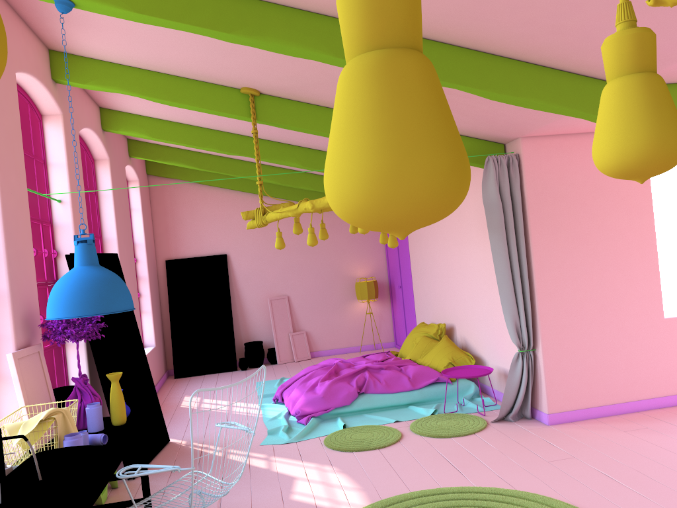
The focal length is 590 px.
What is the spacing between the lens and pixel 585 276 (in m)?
6.03

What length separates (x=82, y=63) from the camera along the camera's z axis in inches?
219

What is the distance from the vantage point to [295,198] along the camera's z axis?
37.6ft

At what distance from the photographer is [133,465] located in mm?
3459

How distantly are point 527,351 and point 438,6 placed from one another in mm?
3788

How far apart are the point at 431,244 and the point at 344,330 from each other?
342 cm

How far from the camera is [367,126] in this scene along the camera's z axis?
37 cm

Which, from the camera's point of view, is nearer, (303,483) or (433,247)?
(303,483)

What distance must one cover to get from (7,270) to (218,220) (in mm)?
7343

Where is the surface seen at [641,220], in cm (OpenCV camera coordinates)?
(318, -42, 614)

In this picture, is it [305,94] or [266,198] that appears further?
[266,198]

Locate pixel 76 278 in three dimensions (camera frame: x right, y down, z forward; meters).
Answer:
(-1.58, 0.11, 3.53)

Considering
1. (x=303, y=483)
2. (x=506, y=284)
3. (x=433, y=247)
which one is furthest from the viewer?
(x=433, y=247)

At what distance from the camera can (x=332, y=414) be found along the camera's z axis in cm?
702

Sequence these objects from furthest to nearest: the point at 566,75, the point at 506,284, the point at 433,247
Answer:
the point at 433,247
the point at 506,284
the point at 566,75

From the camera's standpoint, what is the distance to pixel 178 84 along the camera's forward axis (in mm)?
5716

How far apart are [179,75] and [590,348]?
16.2ft

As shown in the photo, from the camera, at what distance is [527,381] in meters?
6.13

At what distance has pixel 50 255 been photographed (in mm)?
5669

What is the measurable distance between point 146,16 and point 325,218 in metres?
8.05

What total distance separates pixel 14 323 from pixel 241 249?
7.38 m

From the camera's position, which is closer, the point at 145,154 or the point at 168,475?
the point at 168,475

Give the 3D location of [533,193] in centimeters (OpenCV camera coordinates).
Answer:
(198, -68, 595)
